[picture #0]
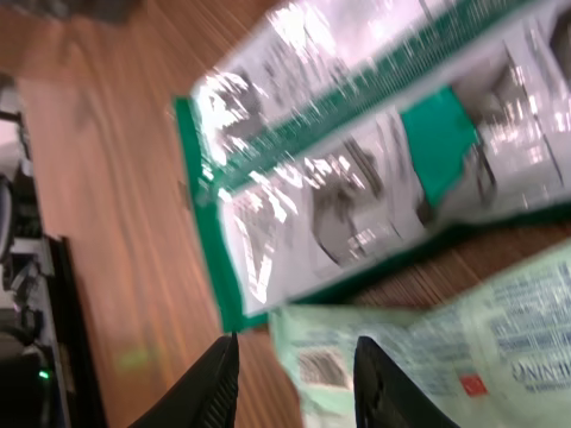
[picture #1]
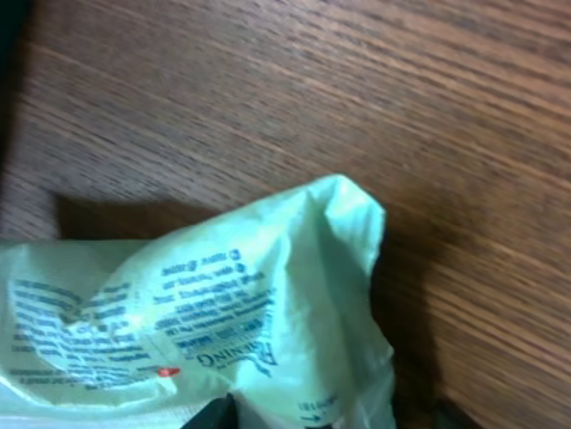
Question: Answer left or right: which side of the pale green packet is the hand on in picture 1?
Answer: Right

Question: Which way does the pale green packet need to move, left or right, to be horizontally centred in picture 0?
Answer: Left

